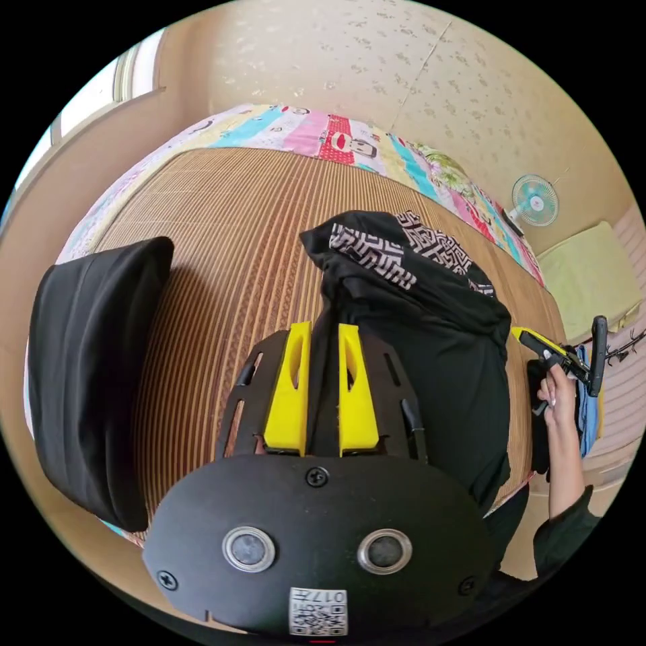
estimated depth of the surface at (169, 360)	0.18 m
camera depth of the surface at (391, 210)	0.36 m
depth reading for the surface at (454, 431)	0.23 m
